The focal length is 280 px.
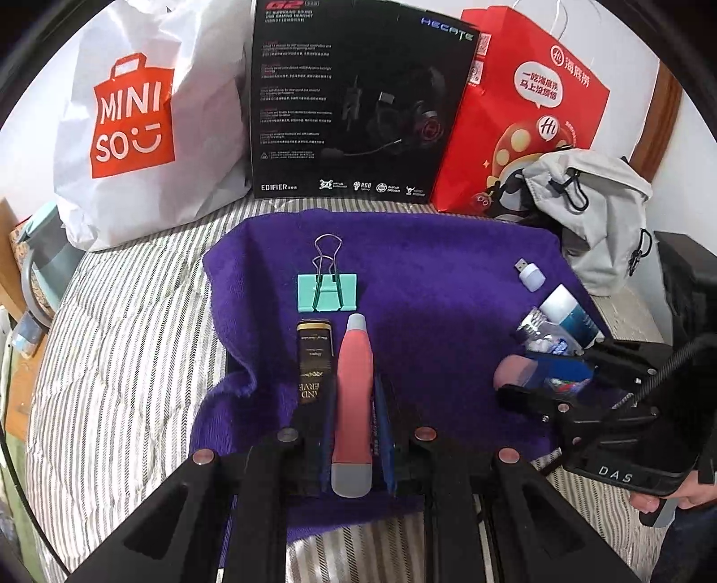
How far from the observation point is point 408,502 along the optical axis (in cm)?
12.6

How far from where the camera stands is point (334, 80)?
18.3 centimetres

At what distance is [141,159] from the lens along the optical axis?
0.144 m

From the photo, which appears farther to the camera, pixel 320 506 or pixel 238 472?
pixel 320 506

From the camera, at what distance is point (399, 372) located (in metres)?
0.175

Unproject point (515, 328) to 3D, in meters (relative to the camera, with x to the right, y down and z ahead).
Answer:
(0.141, 0.015, 0.211)

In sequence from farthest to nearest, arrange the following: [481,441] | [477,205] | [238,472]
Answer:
[477,205]
[481,441]
[238,472]

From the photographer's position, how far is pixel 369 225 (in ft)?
0.726

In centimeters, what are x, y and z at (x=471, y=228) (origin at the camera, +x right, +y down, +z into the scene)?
(11.4, -8.1, 24.2)

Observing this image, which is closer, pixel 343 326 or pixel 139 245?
pixel 343 326

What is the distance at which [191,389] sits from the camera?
0.502ft

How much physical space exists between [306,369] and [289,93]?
0.237 metres

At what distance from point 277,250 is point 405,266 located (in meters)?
0.108

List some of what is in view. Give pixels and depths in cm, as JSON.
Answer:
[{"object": "purple fleece cloth", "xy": [426, 278], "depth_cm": 22.8}, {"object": "mint binder clip", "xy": [327, 292], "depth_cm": 19.0}]

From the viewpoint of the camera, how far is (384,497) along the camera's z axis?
0.127 m

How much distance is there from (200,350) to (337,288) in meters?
0.107

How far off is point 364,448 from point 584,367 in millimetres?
158

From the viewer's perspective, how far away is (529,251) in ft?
0.858
